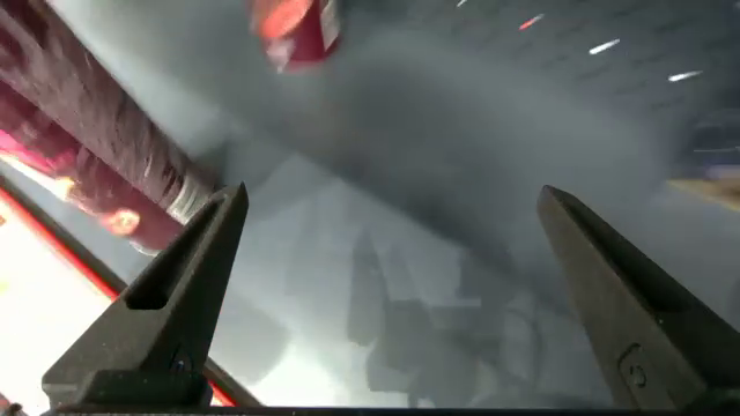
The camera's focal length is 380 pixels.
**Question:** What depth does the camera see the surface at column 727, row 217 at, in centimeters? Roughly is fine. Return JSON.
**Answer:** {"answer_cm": 24}

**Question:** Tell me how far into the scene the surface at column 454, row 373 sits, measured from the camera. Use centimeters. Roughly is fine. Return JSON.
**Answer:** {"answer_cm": 21}

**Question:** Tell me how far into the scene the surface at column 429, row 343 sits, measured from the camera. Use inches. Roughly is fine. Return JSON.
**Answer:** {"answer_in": 9}

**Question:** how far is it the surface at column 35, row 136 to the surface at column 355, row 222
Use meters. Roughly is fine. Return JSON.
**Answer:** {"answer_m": 0.17}

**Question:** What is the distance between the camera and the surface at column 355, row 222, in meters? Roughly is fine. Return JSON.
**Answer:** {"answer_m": 0.26}

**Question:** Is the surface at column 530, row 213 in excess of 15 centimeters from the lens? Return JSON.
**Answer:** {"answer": true}

